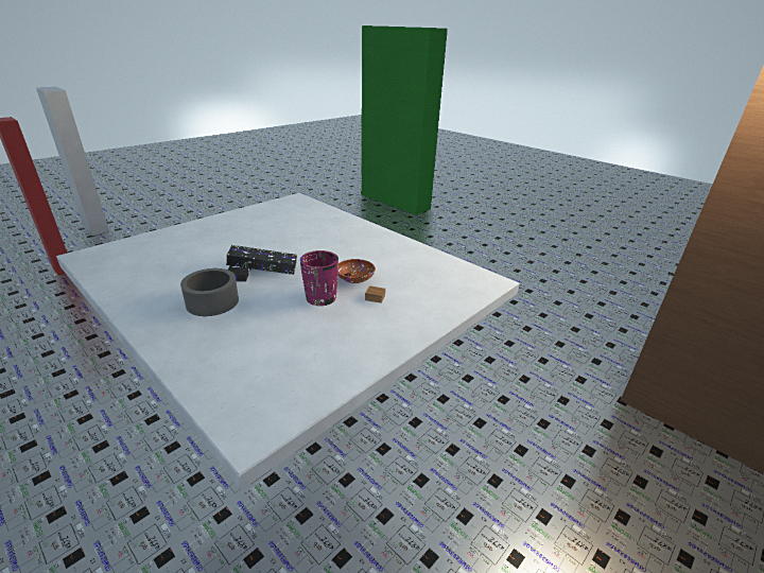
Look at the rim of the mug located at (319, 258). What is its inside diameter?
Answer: 0.063 m
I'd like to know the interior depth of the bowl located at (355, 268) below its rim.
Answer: 0.021 m
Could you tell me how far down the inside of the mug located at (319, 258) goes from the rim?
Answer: 0.084 m
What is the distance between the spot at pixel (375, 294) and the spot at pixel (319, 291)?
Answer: 0.107 m
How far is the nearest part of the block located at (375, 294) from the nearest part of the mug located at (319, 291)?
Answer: 0.055 m
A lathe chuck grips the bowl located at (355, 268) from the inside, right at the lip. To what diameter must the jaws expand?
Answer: 0.079 m
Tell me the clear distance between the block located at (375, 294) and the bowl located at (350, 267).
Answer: 0.025 m
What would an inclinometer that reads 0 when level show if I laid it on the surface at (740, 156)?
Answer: 90°
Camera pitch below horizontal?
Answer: 31°
